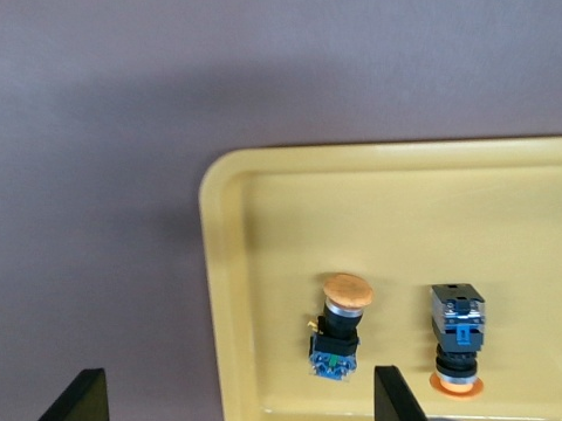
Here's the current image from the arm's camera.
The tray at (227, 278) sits 34.4 cm from the camera.
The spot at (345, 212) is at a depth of 34.1 cm.
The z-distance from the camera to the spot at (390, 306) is 36.2 cm.
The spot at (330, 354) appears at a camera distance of 34.3 cm.
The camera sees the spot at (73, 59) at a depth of 32.4 cm.
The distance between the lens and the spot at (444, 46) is 29.8 cm.
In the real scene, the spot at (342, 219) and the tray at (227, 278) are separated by 9.8 cm, point to point.
